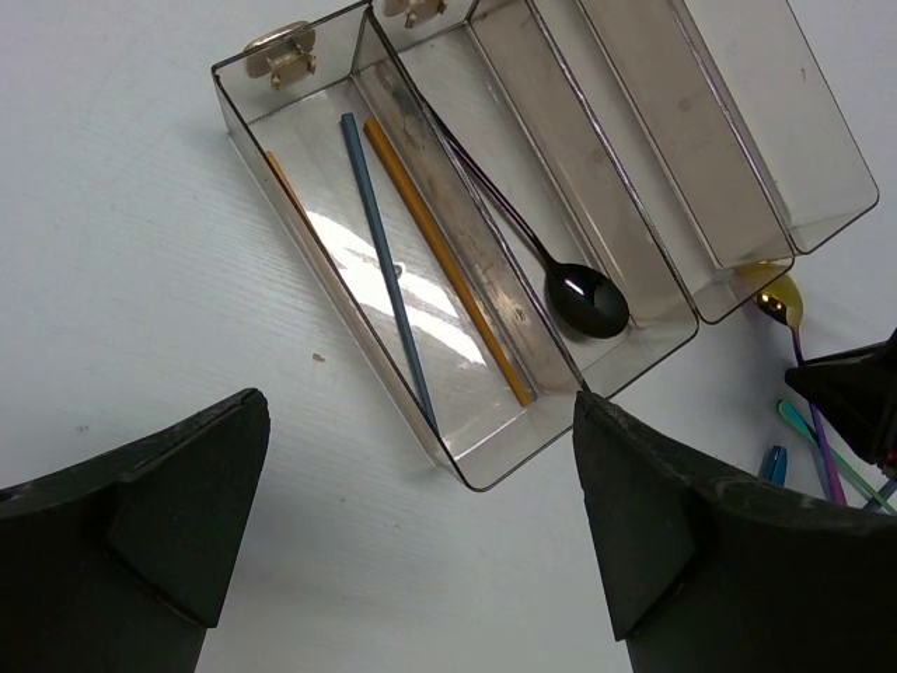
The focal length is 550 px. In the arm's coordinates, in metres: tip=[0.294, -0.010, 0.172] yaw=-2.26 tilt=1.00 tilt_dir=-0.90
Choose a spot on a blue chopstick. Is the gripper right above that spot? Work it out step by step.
Blue chopstick: at (351, 129)
Spot straight below the gripper: (342, 395)
Error right in the picture ≈ 0.001 m
Error up in the picture ≈ 0.147 m
Picture right, in the arm's axes = (cos(yaw), sin(yaw)) = (cos(-2.26), sin(-2.26)) = (-0.636, -0.772)
Picture up, in the arm's axes = (-sin(yaw), cos(yaw)) = (0.772, -0.636)
Move = error right × picture right + error up × picture up = 0.001 × (-0.636, -0.772) + 0.147 × (0.772, -0.636) = (0.113, -0.094) m
New position = tip + move = (0.294, -0.010) + (0.113, -0.094) = (0.407, -0.104) m
Length of the move = √(0.113² + (-0.094)²) = 0.147 m
Lined up (within 0.02 m)? 0.147 ≥ 0.02, so no
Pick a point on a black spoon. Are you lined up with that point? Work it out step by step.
Black spoon: at (583, 295)
Spot straight below the gripper: (342, 395)
Error right in the picture ≈ 0.138 m
Error up in the picture ≈ 0.058 m
Picture right, in the arm's axes = (cos(yaw), sin(yaw)) = (cos(-2.26), sin(-2.26)) = (-0.636, -0.772)
Picture up, in the arm's axes = (-sin(yaw), cos(yaw)) = (0.772, -0.636)
Move = error right × picture right + error up × picture up = 0.138 × (-0.636, -0.772) + 0.058 × (0.772, -0.636) = (-0.043, -0.143) m
New position = tip + move = (0.294, -0.010) + (-0.043, -0.143) = (0.251, -0.153) m
Length of the move = √((-0.043)² + (-0.143)²) = 0.149 m
Lined up (within 0.02 m)? 0.149 ≥ 0.02, so no
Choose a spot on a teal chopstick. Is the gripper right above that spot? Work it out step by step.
Teal chopstick: at (789, 412)
Spot straight below the gripper: (342, 395)
Error right in the picture ≈ 0.310 m
Error up in the picture ≈ -0.015 m
Picture right, in the arm's axes = (cos(yaw), sin(yaw)) = (cos(-2.26), sin(-2.26)) = (-0.636, -0.772)
Picture up, in the arm's axes = (-sin(yaw), cos(yaw)) = (0.772, -0.636)
Move = error right × picture right + error up × picture up = 0.310 × (-0.636, -0.772) + (-0.015) × (0.772, -0.636) = (-0.209, -0.230) m
New position = tip + move = (0.294, -0.010) + (-0.209, -0.230) = (0.085, -0.240) m
Length of the move = √((-0.209)² + (-0.230)²) = 0.311 m
Lined up (within 0.02 m)? 0.311 ≥ 0.02, so no
